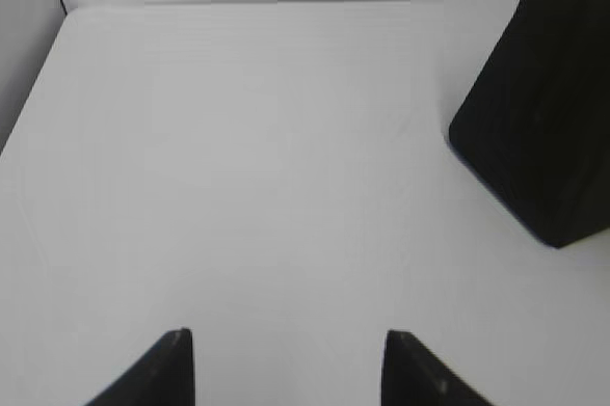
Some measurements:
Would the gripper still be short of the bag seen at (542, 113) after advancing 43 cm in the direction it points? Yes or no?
No.

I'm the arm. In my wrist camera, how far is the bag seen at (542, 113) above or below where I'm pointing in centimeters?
1.8 cm up.

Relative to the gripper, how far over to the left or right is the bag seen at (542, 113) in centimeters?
20.1 cm to the right.

